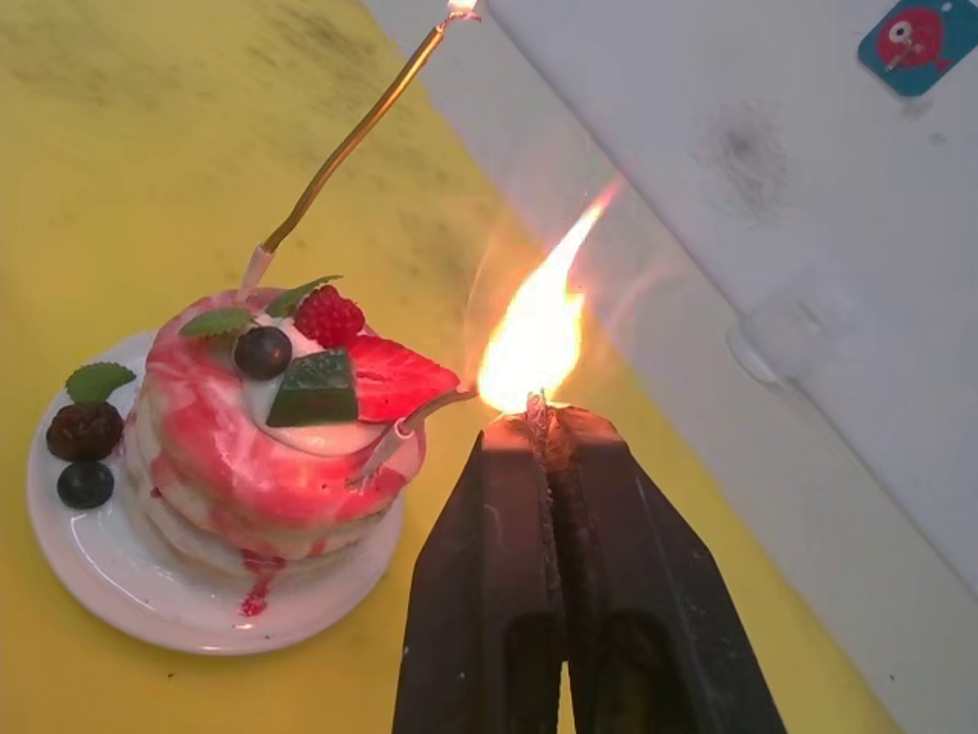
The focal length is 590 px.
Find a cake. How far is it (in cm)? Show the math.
Location: (269, 396)
Endpoints: (175, 551), (358, 308)
Span in pixels = sqrt((358 - 175)^2 + (551 - 308)^2) = 304 px
Real span: about 8.7 cm
Depth = focal length * real span / span in pixels = 590 * 8.7 / 304 = 16.9 cm
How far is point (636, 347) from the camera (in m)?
0.443
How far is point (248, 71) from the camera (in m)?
0.361
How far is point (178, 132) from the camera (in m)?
0.298
